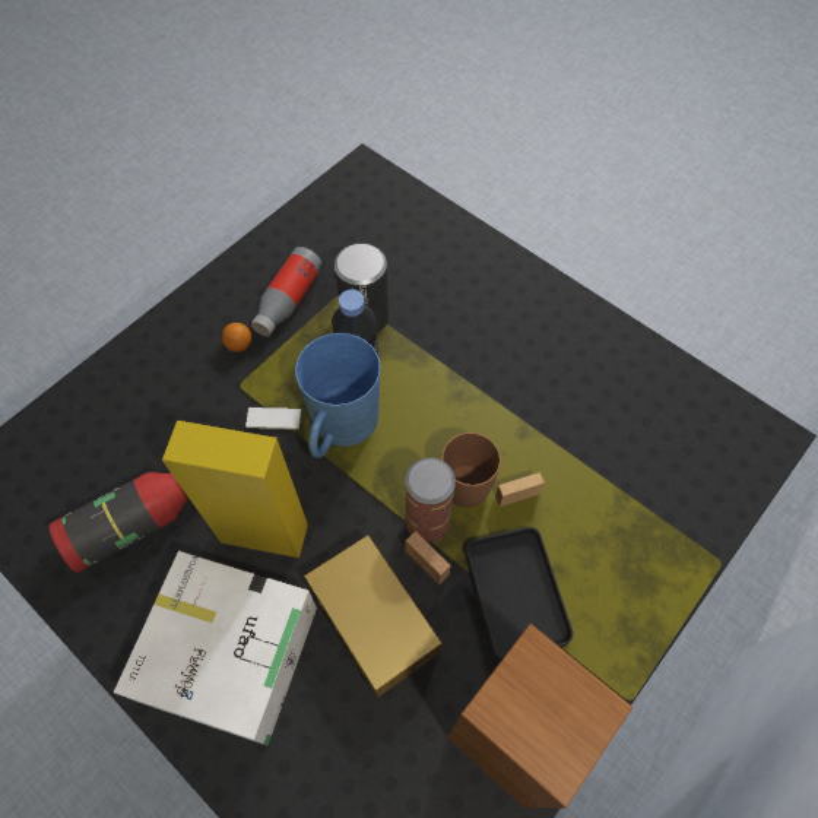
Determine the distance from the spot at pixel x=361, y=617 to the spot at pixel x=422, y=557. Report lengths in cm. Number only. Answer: 9.7
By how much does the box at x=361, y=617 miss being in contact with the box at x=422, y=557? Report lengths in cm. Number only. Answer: 3.4
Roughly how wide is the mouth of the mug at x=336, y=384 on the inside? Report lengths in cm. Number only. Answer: 9.6
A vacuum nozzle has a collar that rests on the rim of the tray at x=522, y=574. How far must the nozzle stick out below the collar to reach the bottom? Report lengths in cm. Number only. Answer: 1.5
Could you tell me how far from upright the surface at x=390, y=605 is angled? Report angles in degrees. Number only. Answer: 90
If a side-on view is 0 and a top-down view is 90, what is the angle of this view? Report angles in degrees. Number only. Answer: 62
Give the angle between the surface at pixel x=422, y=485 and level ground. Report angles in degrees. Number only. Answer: 0
